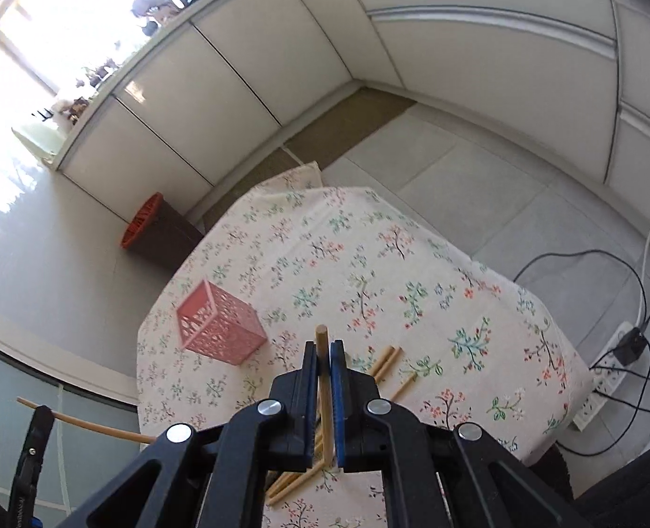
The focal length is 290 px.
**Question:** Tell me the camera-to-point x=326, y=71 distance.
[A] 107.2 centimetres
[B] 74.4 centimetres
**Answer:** A

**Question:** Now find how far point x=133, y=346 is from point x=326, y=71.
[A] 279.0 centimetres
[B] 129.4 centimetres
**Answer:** B

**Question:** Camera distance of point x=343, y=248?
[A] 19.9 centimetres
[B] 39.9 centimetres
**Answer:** B

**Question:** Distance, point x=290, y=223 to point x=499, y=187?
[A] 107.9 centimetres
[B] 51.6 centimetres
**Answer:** B

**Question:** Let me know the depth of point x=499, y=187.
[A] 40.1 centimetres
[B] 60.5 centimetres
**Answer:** B

